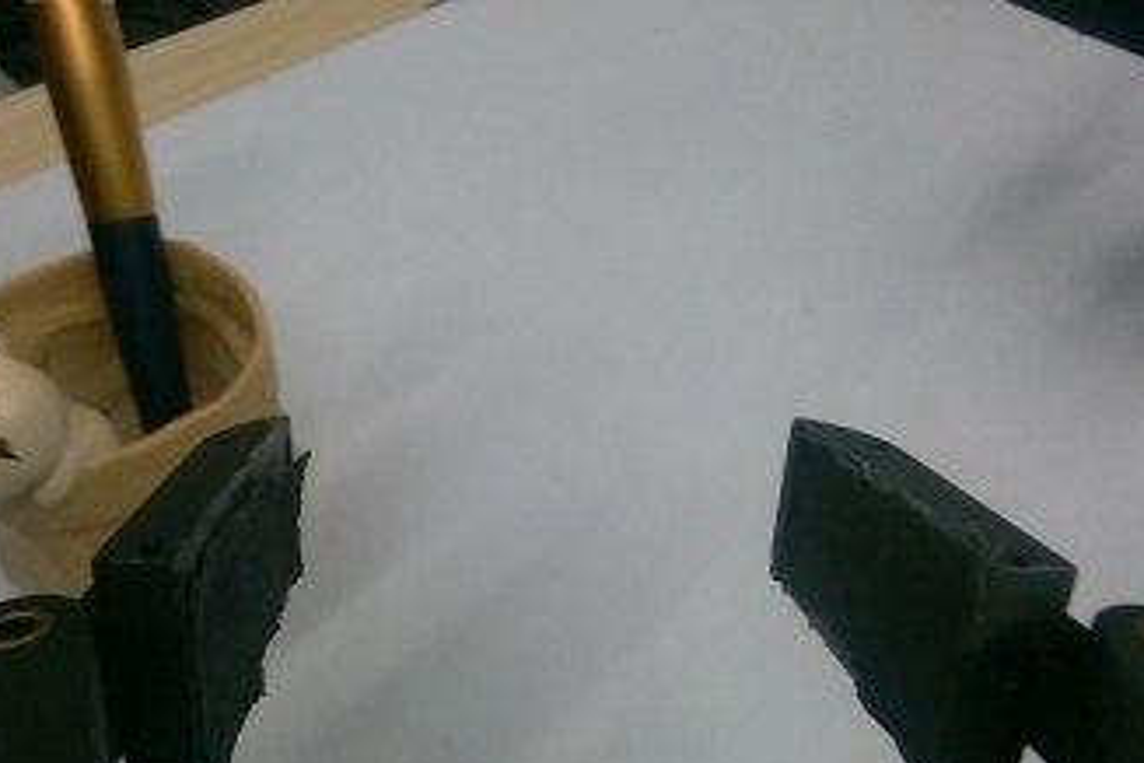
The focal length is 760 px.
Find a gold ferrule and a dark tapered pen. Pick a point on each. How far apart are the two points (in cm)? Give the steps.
Gold ferrule: at (110, 201), depth ≈ 17.3 cm
Dark tapered pen: at (78, 33), depth ≈ 16.1 cm
Difference across the image ≈ 3.3 cm
Depth difference = 17.3 − 16.1 = 1.2 cm
Straight-line distance = √(difference across the image² + depth difference²) = √(3.3² + 1.2²) = 3.5 cm
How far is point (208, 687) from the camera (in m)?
0.07
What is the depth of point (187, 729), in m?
0.07
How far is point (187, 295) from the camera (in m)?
0.20
